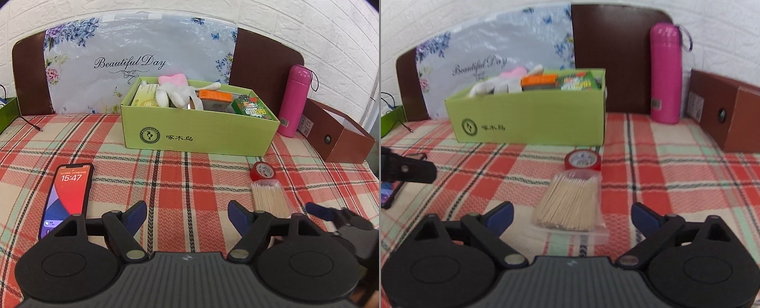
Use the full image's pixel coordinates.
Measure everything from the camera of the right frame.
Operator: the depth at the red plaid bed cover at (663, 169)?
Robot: About 9 inches.
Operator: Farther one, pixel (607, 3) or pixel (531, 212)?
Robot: Pixel (607, 3).
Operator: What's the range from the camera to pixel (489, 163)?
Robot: About 11 inches.
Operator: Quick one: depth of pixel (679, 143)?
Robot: About 11 inches.
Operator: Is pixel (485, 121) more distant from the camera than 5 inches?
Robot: Yes.
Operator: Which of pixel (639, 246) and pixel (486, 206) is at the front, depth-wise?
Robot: Pixel (639, 246).
